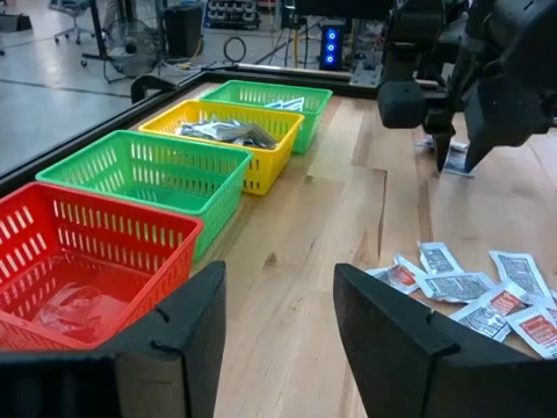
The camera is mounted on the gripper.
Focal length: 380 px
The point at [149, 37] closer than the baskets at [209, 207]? no
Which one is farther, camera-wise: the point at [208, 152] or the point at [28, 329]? the point at [208, 152]
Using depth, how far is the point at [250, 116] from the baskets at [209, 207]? 23.7 centimeters
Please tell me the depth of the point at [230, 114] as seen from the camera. 50.2 centimeters
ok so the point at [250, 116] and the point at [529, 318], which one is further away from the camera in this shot the point at [250, 116]
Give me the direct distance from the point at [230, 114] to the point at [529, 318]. 38.9 centimeters
